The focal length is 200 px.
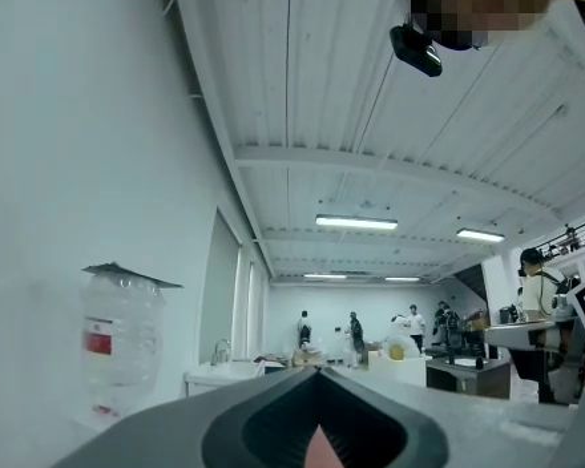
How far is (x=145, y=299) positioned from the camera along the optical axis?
573 millimetres

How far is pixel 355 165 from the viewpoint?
1960 millimetres

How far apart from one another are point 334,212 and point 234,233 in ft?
5.090

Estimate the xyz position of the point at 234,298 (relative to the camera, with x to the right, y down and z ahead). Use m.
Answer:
(-0.886, 0.951, 2.894)

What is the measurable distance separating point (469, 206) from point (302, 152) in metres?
2.752

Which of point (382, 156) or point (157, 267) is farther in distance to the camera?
point (382, 156)

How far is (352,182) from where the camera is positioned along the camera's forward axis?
247.5 centimetres

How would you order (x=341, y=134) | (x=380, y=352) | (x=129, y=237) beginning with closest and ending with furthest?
1. (x=129, y=237)
2. (x=341, y=134)
3. (x=380, y=352)

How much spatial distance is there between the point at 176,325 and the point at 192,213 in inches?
33.07

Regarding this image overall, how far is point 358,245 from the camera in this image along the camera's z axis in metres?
3.938

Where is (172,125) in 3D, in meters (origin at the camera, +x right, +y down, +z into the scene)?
(-0.787, -0.725, 1.195)

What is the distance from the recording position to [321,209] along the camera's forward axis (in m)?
3.070

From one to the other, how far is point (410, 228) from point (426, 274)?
1.669 m

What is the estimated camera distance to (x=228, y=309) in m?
2.548

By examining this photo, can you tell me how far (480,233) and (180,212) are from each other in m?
4.069

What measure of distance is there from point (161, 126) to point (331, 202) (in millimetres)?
2259

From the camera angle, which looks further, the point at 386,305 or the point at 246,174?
the point at 386,305

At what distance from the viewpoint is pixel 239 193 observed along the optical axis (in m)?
2.420

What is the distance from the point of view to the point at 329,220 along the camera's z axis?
2641 mm

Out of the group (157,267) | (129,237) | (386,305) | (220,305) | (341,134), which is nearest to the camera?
(129,237)

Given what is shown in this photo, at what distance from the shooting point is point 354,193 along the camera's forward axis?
266.4 centimetres

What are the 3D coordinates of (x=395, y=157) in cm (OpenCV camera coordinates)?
(109.7, -86.8, 201.3)

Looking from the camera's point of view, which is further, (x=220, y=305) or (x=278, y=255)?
(x=278, y=255)
